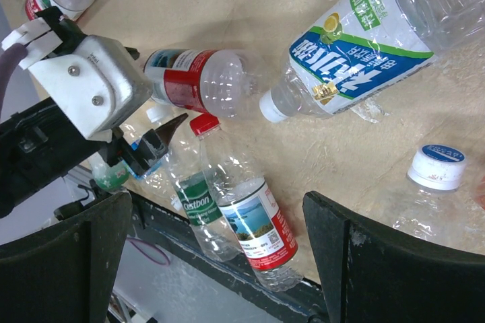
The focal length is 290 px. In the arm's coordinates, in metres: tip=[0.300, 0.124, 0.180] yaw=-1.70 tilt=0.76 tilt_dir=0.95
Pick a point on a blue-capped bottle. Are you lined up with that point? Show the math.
Blue-capped bottle: pixel (417, 206)
Spot straight below the gripper: (340, 105)
Offset right in the image ≈ 0.083 m
Offset up in the image ≈ -0.053 m
Image right, in the arm's axes = (cos(yaw), sin(yaw)) = (cos(-1.70), sin(-1.70)) = (-0.129, -0.992)
Image up, in the arm's axes = (-sin(yaw), cos(yaw)) = (0.992, -0.129)
Move = offset right · image right + offset up · image up = 0.083 · (-0.129, -0.992) + (-0.053) · (0.992, -0.129) = (-0.063, -0.075) m
Target = tip + move = (0.300, 0.124) + (-0.063, -0.075) = (0.237, 0.049) m
Length of the move = √((-0.063)² + (-0.075)²) = 0.098 m
Lined up (within 0.02 m)? 0.098 ≥ 0.02, so no
